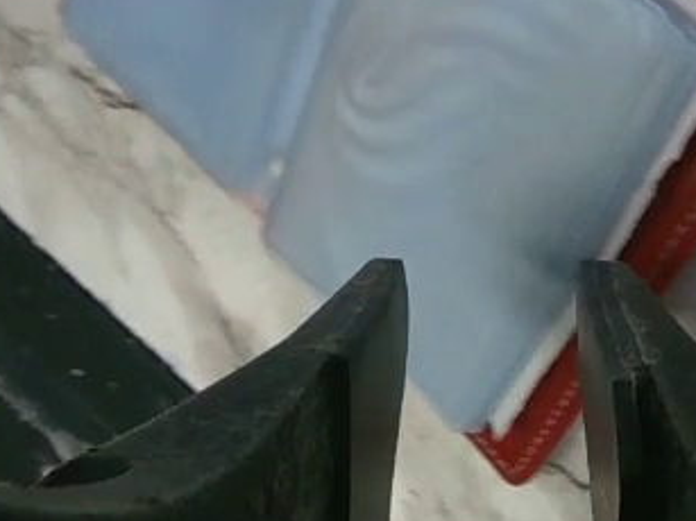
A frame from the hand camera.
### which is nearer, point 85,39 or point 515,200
Point 515,200.

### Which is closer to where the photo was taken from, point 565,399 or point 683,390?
Point 683,390.

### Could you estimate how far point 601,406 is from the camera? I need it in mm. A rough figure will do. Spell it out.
One hundred fourteen millimetres.

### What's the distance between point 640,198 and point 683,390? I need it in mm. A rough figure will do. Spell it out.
Sixty millimetres.

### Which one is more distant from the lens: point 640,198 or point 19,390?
Point 19,390.

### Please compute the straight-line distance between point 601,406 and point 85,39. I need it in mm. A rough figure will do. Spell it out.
One hundred sixty-eight millimetres.

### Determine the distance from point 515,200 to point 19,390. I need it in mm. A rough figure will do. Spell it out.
Two hundred forty-one millimetres.

